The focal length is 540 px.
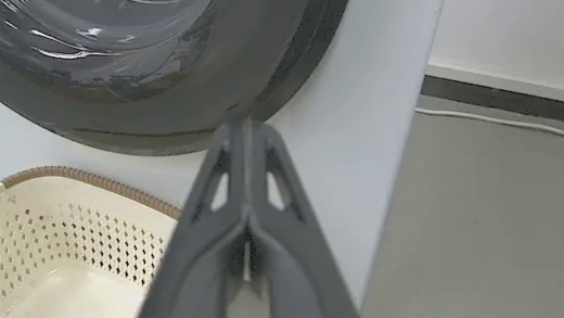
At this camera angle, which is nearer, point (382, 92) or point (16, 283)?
point (382, 92)

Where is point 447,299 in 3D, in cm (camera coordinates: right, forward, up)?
(21.1, 72.2, -17.9)

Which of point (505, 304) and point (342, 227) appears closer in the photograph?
point (342, 227)

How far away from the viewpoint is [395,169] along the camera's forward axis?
49.6 cm

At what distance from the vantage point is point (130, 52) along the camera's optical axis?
1.607 ft

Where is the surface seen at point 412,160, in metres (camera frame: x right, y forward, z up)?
(0.218, 0.920, 0.000)

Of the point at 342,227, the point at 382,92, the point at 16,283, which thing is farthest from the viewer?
the point at 16,283

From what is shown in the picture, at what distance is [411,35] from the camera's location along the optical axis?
16.07 inches

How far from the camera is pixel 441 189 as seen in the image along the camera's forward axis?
2.863 feet

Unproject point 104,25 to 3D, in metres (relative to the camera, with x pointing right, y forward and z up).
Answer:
(-0.181, 0.519, 0.136)

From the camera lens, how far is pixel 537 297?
0.732 m

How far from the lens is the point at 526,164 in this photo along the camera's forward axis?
92.8cm

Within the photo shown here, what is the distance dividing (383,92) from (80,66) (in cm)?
28.7

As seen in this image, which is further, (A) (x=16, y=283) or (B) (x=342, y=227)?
(A) (x=16, y=283)

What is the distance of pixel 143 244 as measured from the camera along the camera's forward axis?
2.096ft

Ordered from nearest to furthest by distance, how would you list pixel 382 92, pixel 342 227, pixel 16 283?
pixel 382 92 < pixel 342 227 < pixel 16 283

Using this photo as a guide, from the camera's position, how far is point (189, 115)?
47.5 centimetres

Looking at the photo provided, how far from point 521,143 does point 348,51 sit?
2.132ft

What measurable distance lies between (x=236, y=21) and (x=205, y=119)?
10.1cm

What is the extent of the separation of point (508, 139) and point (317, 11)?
714 mm

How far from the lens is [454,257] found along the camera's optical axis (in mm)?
771

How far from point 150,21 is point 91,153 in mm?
195

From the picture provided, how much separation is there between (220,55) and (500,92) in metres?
0.727
